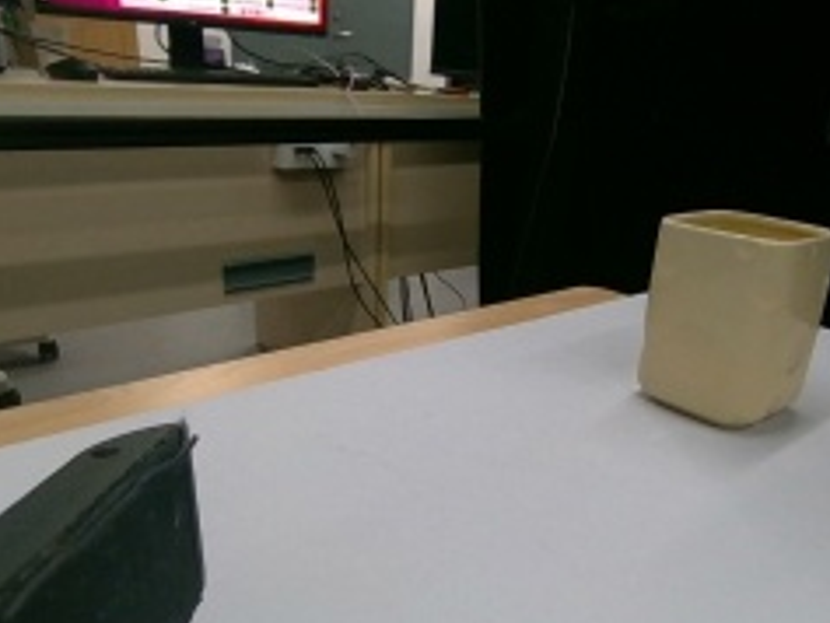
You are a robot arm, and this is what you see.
### The cup width?
roughly 3.7 inches

### camera to the cup distance pls
roughly 15.7 inches

